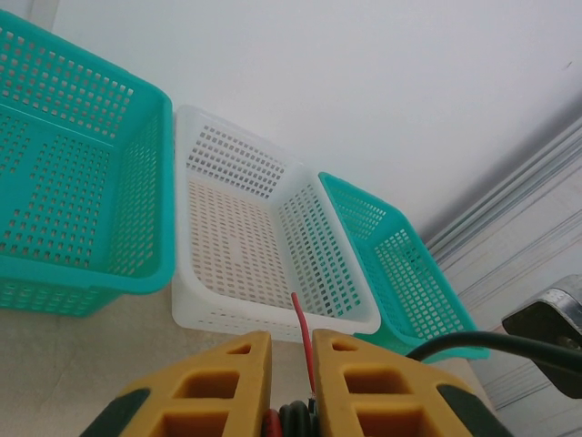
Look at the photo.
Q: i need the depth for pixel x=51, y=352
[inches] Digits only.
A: 11.6
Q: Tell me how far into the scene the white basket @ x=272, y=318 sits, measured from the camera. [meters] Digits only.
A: 0.328
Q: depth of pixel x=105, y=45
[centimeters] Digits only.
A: 52.1
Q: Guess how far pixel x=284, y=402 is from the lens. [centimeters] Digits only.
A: 39.7
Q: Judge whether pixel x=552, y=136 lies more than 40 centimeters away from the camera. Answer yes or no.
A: yes
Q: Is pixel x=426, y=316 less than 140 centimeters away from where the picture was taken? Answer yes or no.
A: yes
